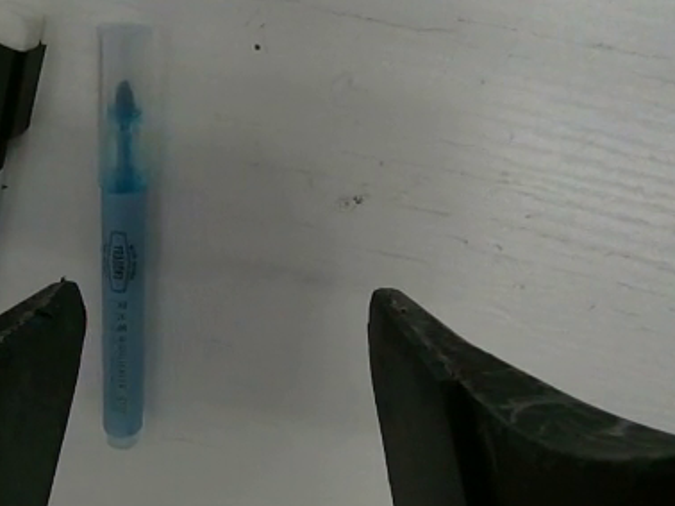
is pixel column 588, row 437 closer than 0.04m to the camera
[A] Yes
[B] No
[B]

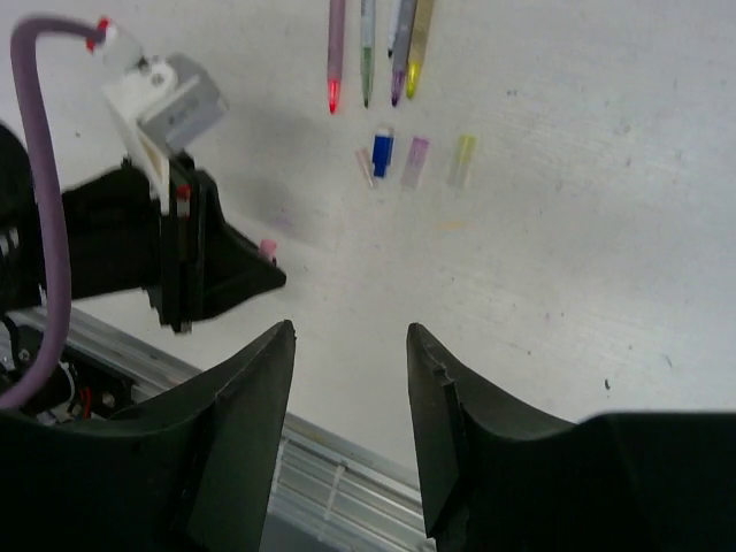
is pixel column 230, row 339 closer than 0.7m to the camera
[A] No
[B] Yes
[B]

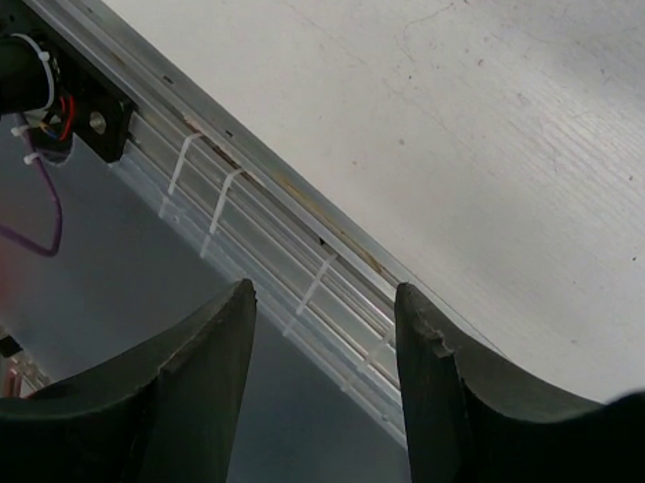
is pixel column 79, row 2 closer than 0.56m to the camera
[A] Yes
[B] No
[A]

